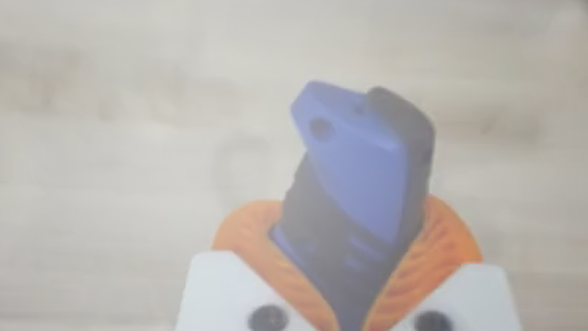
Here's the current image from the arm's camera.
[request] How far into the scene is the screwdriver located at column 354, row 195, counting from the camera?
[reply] 15cm
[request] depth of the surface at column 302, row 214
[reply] 16cm
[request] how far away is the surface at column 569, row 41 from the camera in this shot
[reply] 39cm
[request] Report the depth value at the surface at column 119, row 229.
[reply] 38cm
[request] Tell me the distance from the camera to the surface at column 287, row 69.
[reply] 38cm
